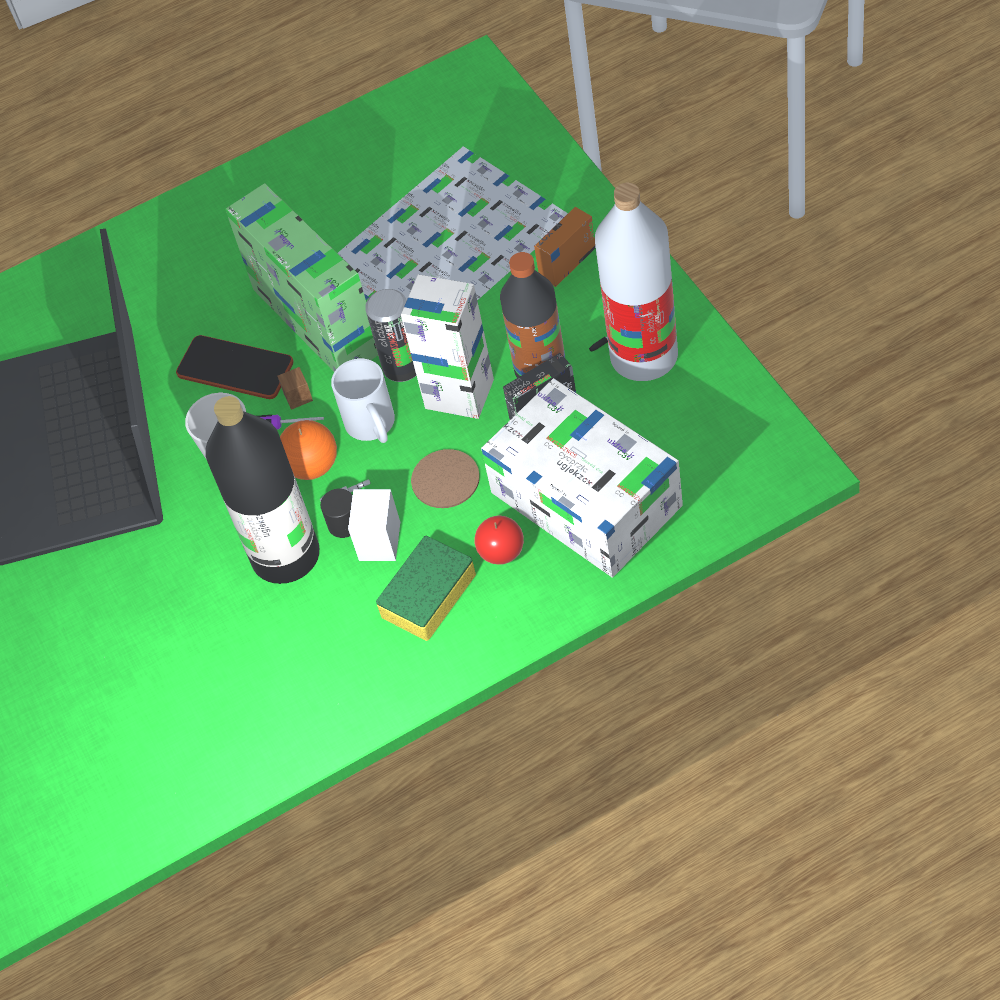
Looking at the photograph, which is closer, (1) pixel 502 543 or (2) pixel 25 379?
(1) pixel 502 543

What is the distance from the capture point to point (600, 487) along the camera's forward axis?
2.453m

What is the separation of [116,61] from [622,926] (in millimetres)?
2068

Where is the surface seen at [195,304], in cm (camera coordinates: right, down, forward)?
(-41.4, -26.6, 281.9)

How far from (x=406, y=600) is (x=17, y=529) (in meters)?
0.533

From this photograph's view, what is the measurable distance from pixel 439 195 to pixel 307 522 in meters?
0.597

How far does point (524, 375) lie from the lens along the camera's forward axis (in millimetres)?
2594

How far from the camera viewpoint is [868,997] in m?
2.868

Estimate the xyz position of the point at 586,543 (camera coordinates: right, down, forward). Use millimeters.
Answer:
(103, 52, 2481)

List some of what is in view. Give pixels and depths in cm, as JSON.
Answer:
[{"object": "cylinder", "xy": [337, 511], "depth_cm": 254.3}]

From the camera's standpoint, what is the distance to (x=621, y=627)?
3.239m

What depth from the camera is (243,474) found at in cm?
235.8

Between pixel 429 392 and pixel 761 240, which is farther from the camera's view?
pixel 761 240

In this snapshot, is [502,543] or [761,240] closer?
[502,543]

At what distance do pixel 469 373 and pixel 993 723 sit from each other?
103.6cm

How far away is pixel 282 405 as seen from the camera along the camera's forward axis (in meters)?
2.706

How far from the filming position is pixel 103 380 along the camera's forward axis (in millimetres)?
2749

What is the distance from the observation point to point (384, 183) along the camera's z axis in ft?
9.510
